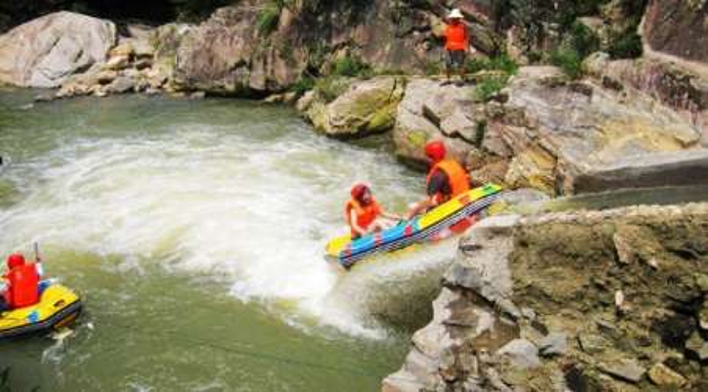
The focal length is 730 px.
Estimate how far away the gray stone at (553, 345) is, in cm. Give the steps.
Edge pixels: (538, 345), (567, 345)
Real span ≈ 22.7 cm
Span in pixels = 567 - 538 = 29 px
Distance from the camera = focal length × real span / span in pixels = 730 × 22.7 / 29 = 571.4 cm
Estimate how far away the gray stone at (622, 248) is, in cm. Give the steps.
Edge pixels: (617, 232), (627, 264)
Real span ≈ 25.9 cm
Span in pixels = √((627 - 617)² + (264 - 232)²) = 34 px
Distance from the camera = focal length × real span / span in pixels = 730 × 25.9 / 34 = 556.1 cm
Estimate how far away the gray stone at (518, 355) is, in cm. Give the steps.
Edge pixels: (502, 346), (539, 364)
Real span ≈ 32.8 cm
Span in pixels = √((539 - 502)² + (364 - 346)²) = 41 px
Distance from the camera = focal length × real span / span in pixels = 730 × 32.8 / 41 = 584.0 cm
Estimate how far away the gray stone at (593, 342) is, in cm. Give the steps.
Edge pixels: (578, 341), (608, 344)
Real span ≈ 23.6 cm
Span in pixels = √((608 - 578)² + (344 - 341)²) = 30 px
Distance from the camera = focal length × real span / span in pixels = 730 × 23.6 / 30 = 574.3 cm
